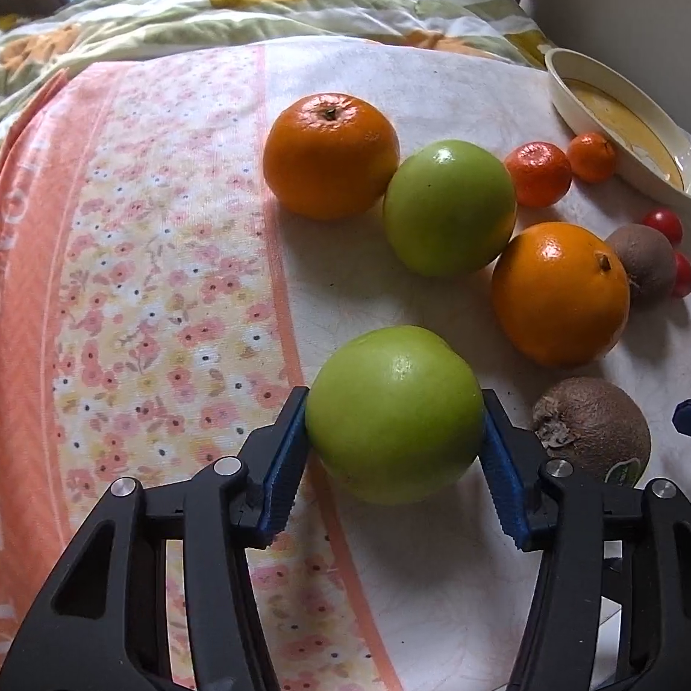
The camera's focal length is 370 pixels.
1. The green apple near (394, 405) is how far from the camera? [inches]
The distance between the lens and the green apple near (394, 405) is 3.3 in.
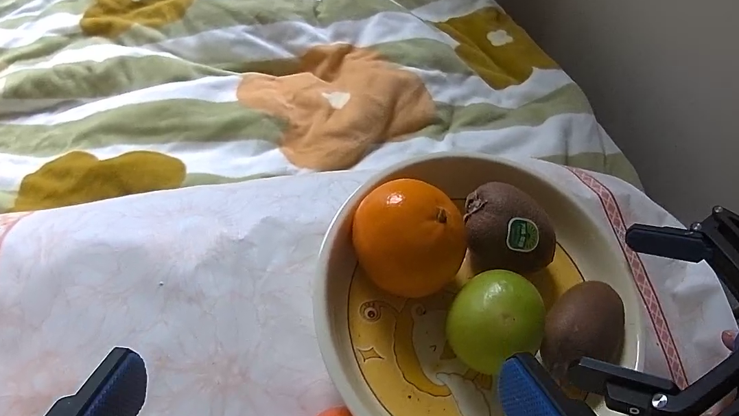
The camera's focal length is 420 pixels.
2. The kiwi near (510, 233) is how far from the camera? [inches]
The distance between the lens and the kiwi near (510, 233) is 8.4 in.
